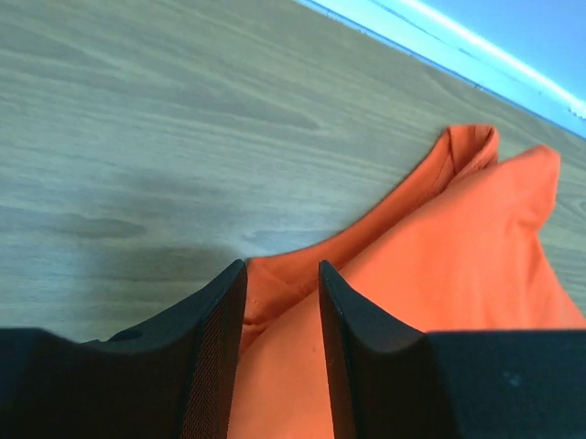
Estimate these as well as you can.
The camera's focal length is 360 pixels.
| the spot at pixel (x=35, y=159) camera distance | 15.2 centimetres |
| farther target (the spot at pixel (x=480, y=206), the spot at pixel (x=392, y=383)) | the spot at pixel (x=480, y=206) |
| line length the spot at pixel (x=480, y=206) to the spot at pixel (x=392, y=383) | 20.0 centimetres |
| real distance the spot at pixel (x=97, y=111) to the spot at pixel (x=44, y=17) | 4.4 centimetres |
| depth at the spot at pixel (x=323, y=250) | 21.2 centimetres |
